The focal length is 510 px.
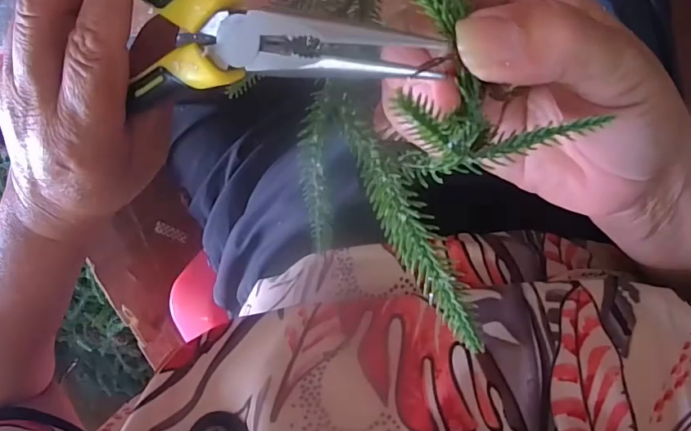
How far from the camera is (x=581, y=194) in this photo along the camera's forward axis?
0.17 meters

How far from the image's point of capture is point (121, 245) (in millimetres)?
490

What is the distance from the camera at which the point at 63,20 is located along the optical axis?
13.4 centimetres

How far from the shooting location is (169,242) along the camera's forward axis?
0.55m

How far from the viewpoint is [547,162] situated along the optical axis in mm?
171

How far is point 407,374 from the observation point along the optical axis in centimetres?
21.3

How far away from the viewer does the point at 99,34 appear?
13.5cm

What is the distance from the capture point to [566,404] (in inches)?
7.27

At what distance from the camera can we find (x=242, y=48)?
0.14 metres
